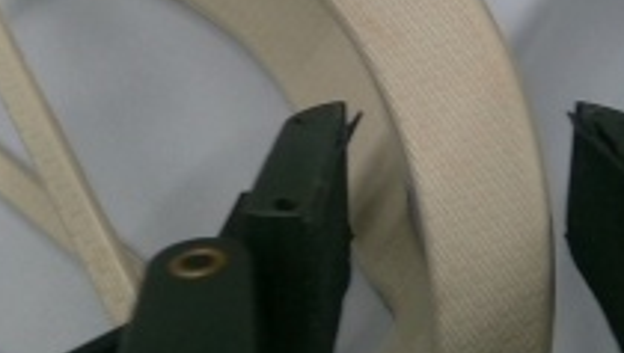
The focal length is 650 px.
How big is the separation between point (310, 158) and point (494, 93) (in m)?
0.026

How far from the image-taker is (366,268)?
0.383 ft

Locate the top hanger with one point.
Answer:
(462,132)

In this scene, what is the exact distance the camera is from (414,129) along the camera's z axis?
0.086 metres

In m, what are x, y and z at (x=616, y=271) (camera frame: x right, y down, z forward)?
(0.037, 0.012, 0.075)

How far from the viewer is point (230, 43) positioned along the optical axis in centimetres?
13.8

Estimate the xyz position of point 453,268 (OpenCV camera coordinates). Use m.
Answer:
(0.019, 0.012, 0.084)

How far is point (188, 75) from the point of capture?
137 mm

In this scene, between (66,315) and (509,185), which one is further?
(66,315)

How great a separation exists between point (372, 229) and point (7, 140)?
78 millimetres

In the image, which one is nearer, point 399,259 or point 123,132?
point 399,259

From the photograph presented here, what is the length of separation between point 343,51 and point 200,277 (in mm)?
73

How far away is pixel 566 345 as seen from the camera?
0.111 m

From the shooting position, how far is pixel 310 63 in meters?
0.131

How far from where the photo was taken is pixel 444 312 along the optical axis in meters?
0.085

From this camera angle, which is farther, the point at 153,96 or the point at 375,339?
the point at 153,96

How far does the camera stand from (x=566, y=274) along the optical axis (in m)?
0.110
